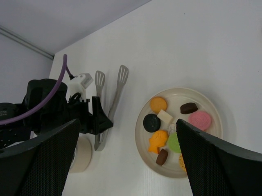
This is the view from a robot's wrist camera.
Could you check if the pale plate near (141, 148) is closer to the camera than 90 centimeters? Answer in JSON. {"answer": true}
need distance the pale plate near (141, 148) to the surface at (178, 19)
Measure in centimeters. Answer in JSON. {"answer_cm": 38.1}
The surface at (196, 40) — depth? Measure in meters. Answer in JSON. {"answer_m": 0.408}
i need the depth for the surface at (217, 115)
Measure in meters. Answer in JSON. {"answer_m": 0.308}
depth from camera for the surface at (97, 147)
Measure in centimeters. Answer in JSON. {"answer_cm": 49.7}
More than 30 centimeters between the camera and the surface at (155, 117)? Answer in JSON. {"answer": true}
